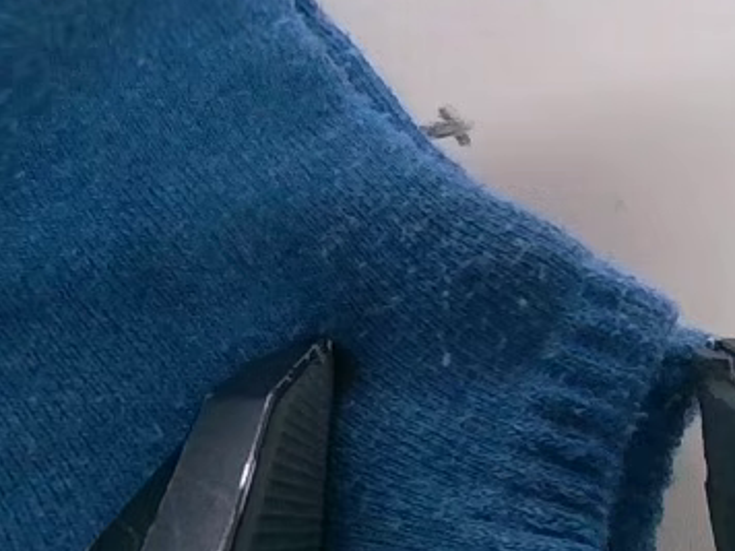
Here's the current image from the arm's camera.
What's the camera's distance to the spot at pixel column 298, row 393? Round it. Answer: Its depth is about 8 centimetres.
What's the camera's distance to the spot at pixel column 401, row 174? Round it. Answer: Its depth is about 10 centimetres.
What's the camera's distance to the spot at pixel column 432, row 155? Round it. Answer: Its depth is about 10 centimetres.
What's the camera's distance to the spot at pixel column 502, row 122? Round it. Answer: Its depth is about 13 centimetres.
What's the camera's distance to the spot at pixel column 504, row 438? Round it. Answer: Its depth is about 9 centimetres.
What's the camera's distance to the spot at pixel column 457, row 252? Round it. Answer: Its depth is about 9 centimetres.
